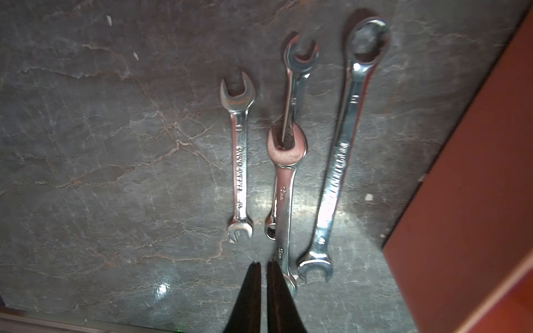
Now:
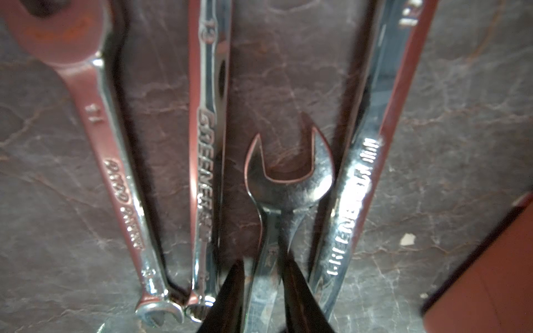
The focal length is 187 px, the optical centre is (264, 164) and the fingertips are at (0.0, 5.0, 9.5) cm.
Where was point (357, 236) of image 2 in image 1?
[341, 190]
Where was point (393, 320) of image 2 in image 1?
[366, 253]
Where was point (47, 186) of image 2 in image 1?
[203, 157]
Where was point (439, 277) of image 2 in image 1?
[389, 223]
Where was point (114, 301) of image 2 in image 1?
[211, 226]
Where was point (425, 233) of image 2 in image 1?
[377, 194]
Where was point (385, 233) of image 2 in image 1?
[356, 192]
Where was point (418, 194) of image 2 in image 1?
[371, 172]
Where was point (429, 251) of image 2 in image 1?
[381, 205]
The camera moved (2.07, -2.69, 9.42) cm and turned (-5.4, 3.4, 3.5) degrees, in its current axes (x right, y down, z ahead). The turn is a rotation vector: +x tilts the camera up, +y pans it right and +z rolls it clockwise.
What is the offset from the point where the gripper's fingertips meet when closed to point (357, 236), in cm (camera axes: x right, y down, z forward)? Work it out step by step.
Same point in image 1: (341, 190)
Lens distortion: small
Without the rotation = (341, 190) rotated by (5.4, -3.4, -3.5) degrees = (329, 168)
Disparity in y = 168 - 236 = -68 px
Pixels from centre = 168 - 164 = 4 px
Depth = (focal length * move down - pixels from centre * move ahead) / disparity = (187 * (-2.69) - 4 * 9.42) / (-68) = (-503.03 - 37.68) / (-68) = -540.71 / (-68) = 8.0 cm
Right of the camera ≈ 3.9 cm
Down from the camera ≈ 2.9 cm
From the fingertips = (right, down, depth) - fingertips = (3.9, 2.9, 8.0) - (0.0, 5.0, 9.5) = (3.9, -2.1, -1.5) cm
Between the fingers? no
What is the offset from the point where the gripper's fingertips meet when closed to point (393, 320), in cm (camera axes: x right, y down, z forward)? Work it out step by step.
Same point in image 1: (366, 253)
Lens distortion: small
Without the rotation = (366, 253) rotated by (5.4, -3.4, -3.5) degrees = (353, 224)
Disparity in y = 224 - 320 = -96 px
Pixels from centre = 224 - 164 = 60 px
Depth = (focal length * move down - pixels from centre * move ahead) / disparity = (187 * (-2.69) - 60 * 9.42) / (-96) = (-503.03 - 565.2) / (-96) = -1068.23 / (-96) = 11.1 cm
Right of the camera ≈ 7.7 cm
Down from the camera ≈ 8.7 cm
From the fingertips = (right, down, depth) - fingertips = (7.7, 8.7, 11.1) - (0.0, 5.0, 9.5) = (7.7, 3.7, 1.6) cm
Between the fingers? no
